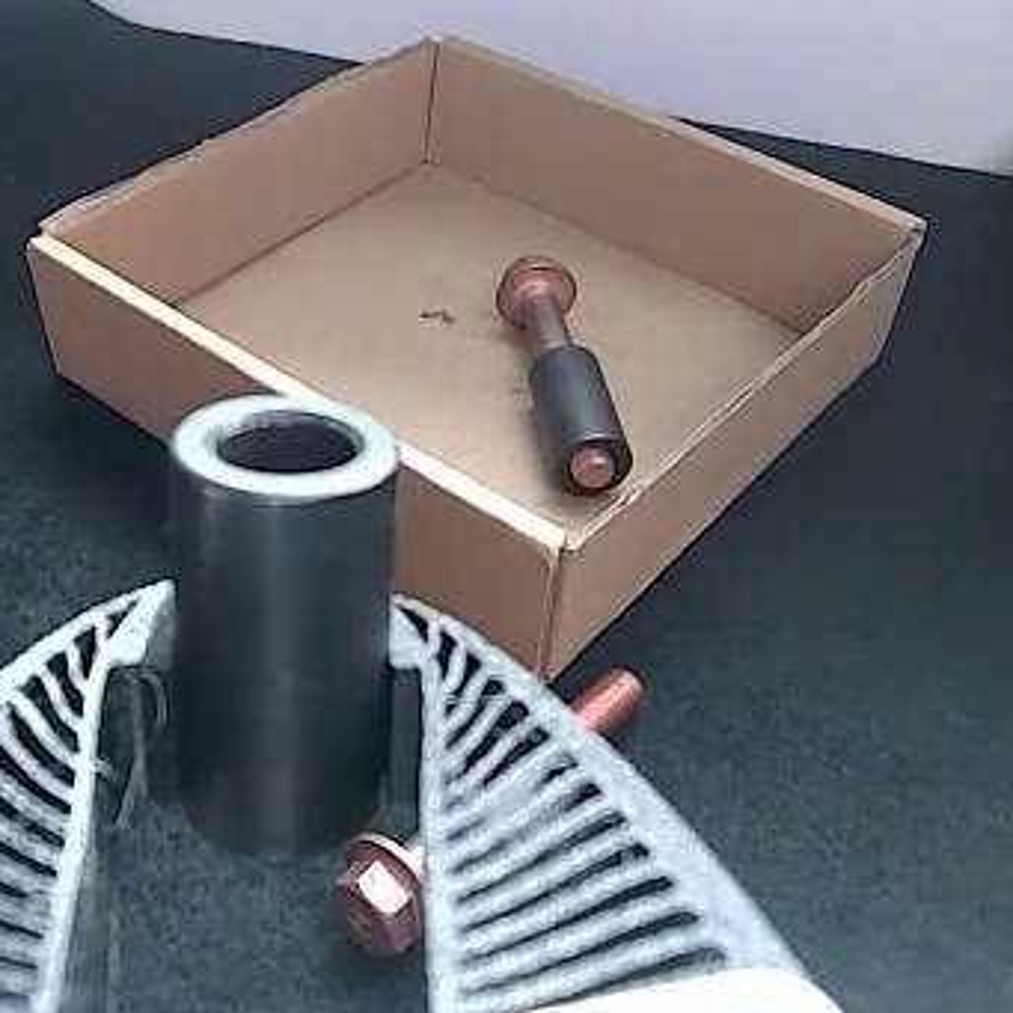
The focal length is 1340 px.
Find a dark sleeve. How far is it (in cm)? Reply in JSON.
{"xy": [280, 518], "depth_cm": 11.1}
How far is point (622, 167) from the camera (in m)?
0.381
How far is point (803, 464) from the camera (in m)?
0.322
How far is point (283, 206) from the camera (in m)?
0.390
